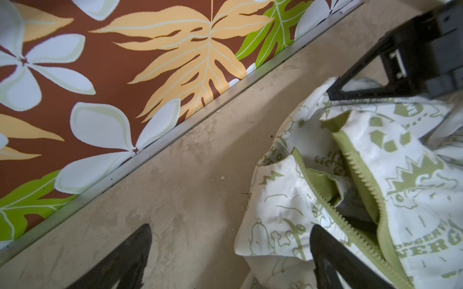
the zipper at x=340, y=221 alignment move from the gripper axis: right: 93 mm / down: 30 mm
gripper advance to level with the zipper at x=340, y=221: 32 mm
